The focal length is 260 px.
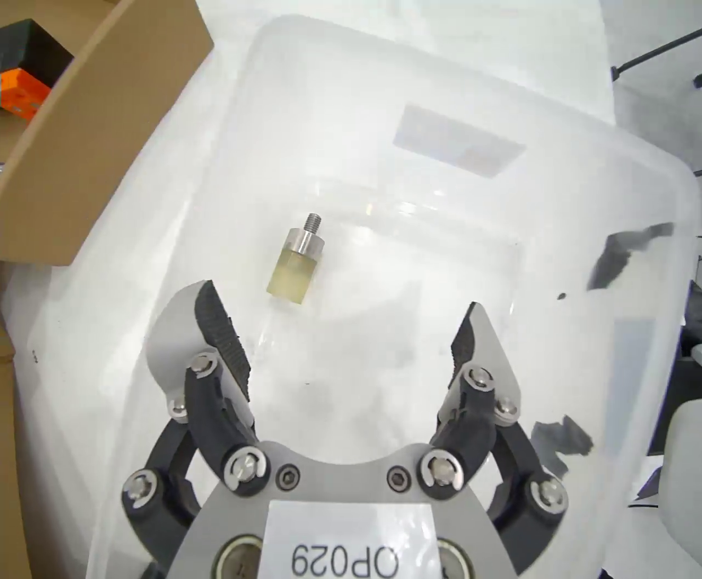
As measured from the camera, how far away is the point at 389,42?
20.1 centimetres

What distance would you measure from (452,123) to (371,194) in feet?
0.291

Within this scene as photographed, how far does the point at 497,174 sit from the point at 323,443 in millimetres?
241

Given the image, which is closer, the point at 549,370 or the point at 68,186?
the point at 68,186

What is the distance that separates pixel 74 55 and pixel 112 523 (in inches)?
14.95

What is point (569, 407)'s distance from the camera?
0.194 metres

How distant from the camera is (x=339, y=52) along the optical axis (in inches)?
7.84

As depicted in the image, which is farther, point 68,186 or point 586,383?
point 586,383

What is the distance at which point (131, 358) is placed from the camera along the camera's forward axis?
0.598ft

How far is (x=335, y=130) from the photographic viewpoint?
196mm

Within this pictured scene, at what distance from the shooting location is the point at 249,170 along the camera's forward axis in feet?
0.630

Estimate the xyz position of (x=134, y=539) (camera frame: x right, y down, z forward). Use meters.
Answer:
(-0.154, 0.184, 0.175)

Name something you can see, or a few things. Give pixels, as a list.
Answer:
- clear bin (439, 60)

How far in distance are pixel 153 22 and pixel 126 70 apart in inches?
1.35

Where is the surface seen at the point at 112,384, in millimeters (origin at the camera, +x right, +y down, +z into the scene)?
(-165, 66, 181)

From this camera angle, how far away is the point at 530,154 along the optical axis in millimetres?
203

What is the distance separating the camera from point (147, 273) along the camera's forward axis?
0.609ft
